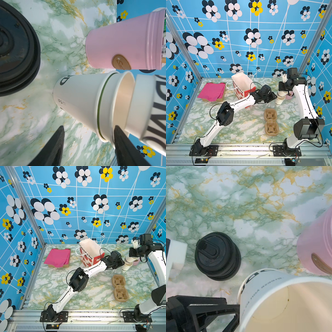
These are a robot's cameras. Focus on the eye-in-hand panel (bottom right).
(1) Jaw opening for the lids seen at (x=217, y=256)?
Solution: 8.7 cm.
